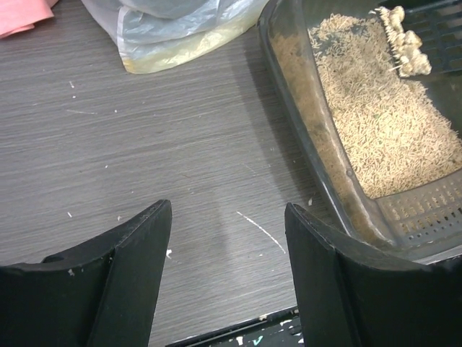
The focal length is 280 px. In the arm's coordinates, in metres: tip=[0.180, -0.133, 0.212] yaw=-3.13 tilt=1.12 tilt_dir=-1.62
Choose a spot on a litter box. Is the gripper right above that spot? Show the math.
Litter box: pixel (414, 224)
Where the gripper would land: (208, 226)
Error right in the picture ≈ 0.210 m
Error up in the picture ≈ 0.001 m
Picture right, in the arm's axes = (cos(yaw), sin(yaw)) = (cos(-3.13), sin(-3.13)) = (-1.000, -0.012)
Picture up, in the arm's axes = (-sin(yaw), cos(yaw)) = (0.012, -1.000)
Move = error right × picture right + error up × picture up = 0.210 × (-1.000, -0.012) + 0.001 × (0.012, -1.000) = (-0.210, -0.004) m
Target = tip + move = (0.180, -0.133) + (-0.210, -0.004) = (-0.030, -0.137) m
Length of the move = √((-0.210)² + (-0.004)²) = 0.210 m
Lined up (within 0.02 m)? 0.210 ≥ 0.02, so no
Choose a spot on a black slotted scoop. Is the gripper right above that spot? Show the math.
Black slotted scoop: pixel (435, 21)
Where the gripper would land: (208, 226)
Error right in the picture ≈ 0.289 m
Error up in the picture ≈ 0.267 m
Picture right, in the arm's axes = (cos(yaw), sin(yaw)) = (cos(-3.13), sin(-3.13)) = (-1.000, -0.012)
Picture up, in the arm's axes = (-sin(yaw), cos(yaw)) = (0.012, -1.000)
Move = error right × picture right + error up × picture up = 0.289 × (-1.000, -0.012) + 0.267 × (0.012, -1.000) = (-0.286, -0.270) m
Target = tip + move = (0.180, -0.133) + (-0.286, -0.270) = (-0.106, -0.403) m
Length of the move = √((-0.286)² + (-0.270)²) = 0.393 m
Lined up (within 0.02 m)? 0.393 ≥ 0.02, so no
